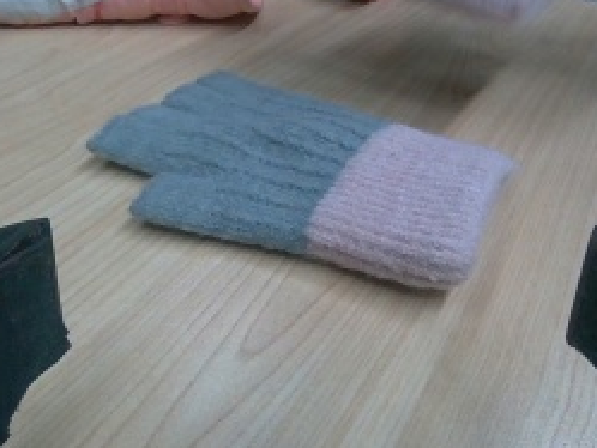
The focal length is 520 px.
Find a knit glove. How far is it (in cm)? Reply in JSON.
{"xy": [288, 176], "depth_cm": 19.7}
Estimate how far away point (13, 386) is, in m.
0.077
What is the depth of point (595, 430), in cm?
13.3
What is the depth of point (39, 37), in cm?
33.0
